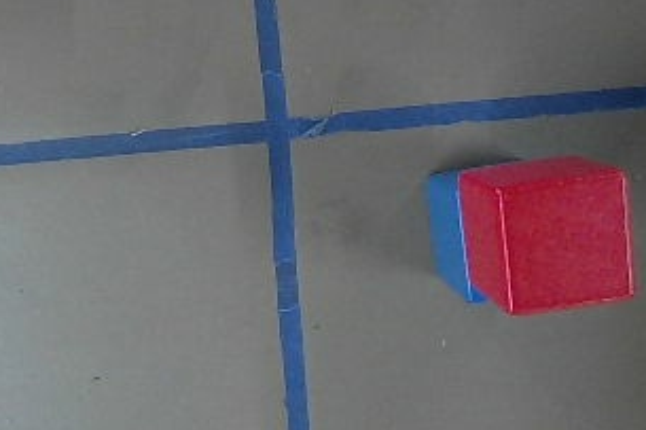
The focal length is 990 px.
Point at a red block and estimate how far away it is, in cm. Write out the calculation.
Location: (547, 223)
Opposite edges: (467, 243), (629, 227)
Span in pixels = √((629 - 467)² + (243 - 227)²) = 163 px
Real span ≈ 6.1 cm
Distance = focal length · real span / span in pixels = 990 · 6.1 / 163 = 37.0 cm
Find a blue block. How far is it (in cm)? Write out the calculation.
Location: (443, 187)
Opposite edges: (439, 173), (462, 296)
Span in pixels = √((462 - 439)² + (296 - 173)²) = 125 px
Real span ≈ 5.5 cm
Distance = focal length · real span / span in pixels = 990 · 5.5 / 125 = 43.6 cm
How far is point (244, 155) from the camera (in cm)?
45.2
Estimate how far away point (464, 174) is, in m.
0.420
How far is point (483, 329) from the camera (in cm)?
46.5
